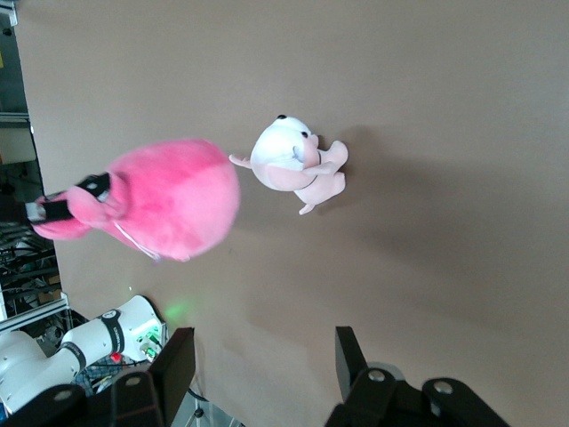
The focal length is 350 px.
Q: How far in front of the end effector tip, along its axis, is the pink toy @ (287, 162), in cm?
A: 33.7
Q: What up/down adjustment of the end effector, in its own frame, centers it on the pink toy @ (287, 162), in cm?
A: up: 9.6
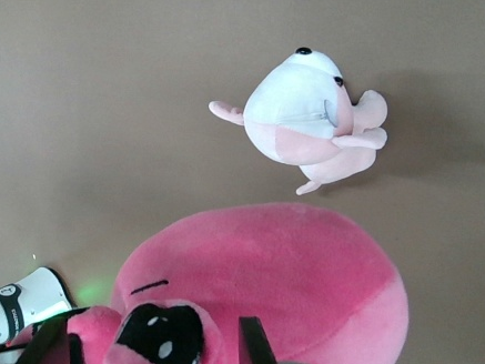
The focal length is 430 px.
Q: How far in front of the end effector tip, along its axis, is the pink toy @ (300, 118), in cm?
A: 23.1
Q: What up/down adjustment of the end effector, in its own frame, centers it on the pink toy @ (300, 118), in cm?
A: up: 8.7
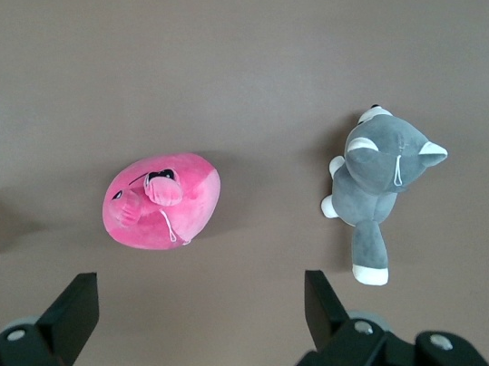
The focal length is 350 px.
Q: How far in front of the end effector tip, along its axis, is the pink toy @ (161, 200), in cm?
A: 28.3
Q: What up/down adjustment of the end effector, in its own frame, centers it on the grey-and-white husky plush @ (388, 153), in cm?
A: up: 1.7
